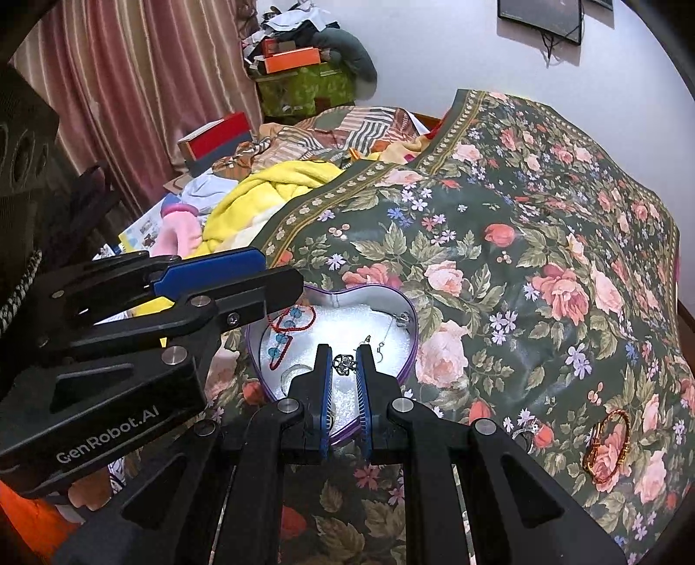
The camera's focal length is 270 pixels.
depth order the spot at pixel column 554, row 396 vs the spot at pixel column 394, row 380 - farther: The spot at pixel column 554, row 396.
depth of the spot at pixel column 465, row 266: 20.6 centimetres.
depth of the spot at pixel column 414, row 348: 13.8 centimetres.
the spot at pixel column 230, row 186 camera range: 59.9 centimetres.
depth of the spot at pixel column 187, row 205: 50.2 centimetres.
